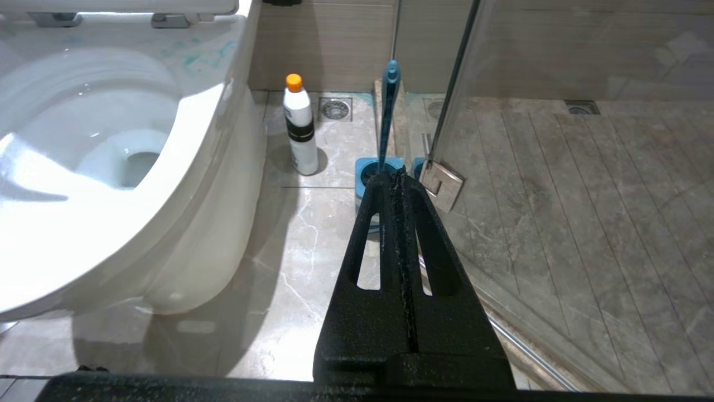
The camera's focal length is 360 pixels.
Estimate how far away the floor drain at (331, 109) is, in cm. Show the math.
Real size ≈ 9.4 cm
Opposite edges: (319, 109), (351, 109)
Apparent size = 351 - 319 = 32 px
Distance = focal length × real size / apparent size = 360 × 9.4 / 32 = 105.8 cm
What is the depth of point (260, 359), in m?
0.710
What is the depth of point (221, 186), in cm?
66.1
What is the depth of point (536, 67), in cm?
35.7
